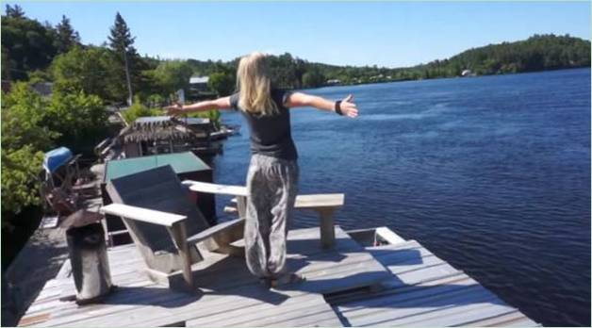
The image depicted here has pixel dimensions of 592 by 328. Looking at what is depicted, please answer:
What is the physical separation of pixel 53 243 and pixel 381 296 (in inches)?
379

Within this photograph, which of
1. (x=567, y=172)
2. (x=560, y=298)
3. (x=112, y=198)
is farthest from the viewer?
(x=567, y=172)

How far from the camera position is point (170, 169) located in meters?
6.12

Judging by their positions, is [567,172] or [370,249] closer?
[370,249]

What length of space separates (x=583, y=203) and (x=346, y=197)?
7571mm

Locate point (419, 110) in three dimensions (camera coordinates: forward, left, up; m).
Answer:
(54.34, -12.52, 5.38)

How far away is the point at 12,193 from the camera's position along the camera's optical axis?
33.0ft

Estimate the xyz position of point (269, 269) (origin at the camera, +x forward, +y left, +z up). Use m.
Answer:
(4.65, 0.23, -0.91)

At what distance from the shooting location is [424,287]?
5.21 m

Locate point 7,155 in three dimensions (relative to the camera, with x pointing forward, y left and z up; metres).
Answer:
(10.81, 5.81, 0.16)

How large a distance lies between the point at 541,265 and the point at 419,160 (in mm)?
13357

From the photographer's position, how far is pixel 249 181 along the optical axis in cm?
445

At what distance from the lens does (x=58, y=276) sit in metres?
5.74

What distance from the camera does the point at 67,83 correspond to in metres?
45.1

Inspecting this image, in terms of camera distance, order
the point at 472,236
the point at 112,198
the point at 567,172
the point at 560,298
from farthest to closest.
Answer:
the point at 567,172 → the point at 472,236 → the point at 560,298 → the point at 112,198

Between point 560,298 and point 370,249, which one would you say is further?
point 560,298

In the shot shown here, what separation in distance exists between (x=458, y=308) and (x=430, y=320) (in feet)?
1.26

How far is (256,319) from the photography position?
4.22 metres

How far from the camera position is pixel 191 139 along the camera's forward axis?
98.0 feet

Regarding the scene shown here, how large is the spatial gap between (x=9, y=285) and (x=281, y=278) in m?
5.96

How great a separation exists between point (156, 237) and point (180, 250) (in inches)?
39.2

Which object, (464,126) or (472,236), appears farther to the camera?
(464,126)

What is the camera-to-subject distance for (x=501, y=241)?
13.5m
